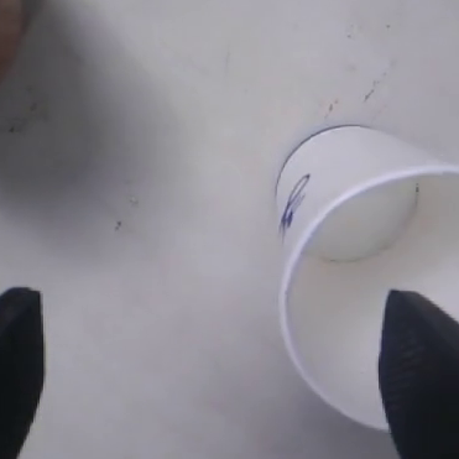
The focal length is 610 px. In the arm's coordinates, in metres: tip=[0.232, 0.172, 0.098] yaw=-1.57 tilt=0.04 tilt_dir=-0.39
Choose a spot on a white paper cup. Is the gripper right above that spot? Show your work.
White paper cup: at (379, 217)
Spot straight below the gripper: (210, 161)
Error right in the image ≈ 0.062 m
Error up in the image ≈ -0.018 m
Image right, in the arm's axes = (cos(yaw), sin(yaw)) = (cos(-1.57), sin(-1.57)) = (0.001, -1.000)
Image up, in the arm's axes = (-sin(yaw), cos(yaw)) = (1.000, 0.001)
Move = error right * image right + error up * image up = 0.062 * (0.001, -1.000) + (-0.018) * (1.000, 0.001) = (-0.018, -0.062) m
Target = tip + move = (0.232, 0.172) + (-0.018, -0.062) = (0.214, 0.110) m
Length of the move = sqrt((-0.018)^2 + (-0.062)^2) = 0.065 m
Lined up (within 0.02 m)? 0.065 >= 0.02, so no
